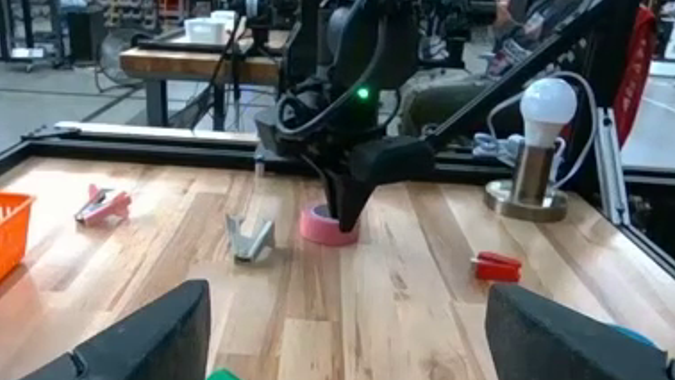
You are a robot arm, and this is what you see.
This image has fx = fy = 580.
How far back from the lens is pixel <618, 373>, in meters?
0.072 meters

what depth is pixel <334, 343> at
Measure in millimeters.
432 millimeters

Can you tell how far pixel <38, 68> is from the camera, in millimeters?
4296 millimeters

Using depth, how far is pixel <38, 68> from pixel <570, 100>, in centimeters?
448.7 centimeters

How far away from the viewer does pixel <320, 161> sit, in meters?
0.541 meters

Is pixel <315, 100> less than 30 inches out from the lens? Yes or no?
yes

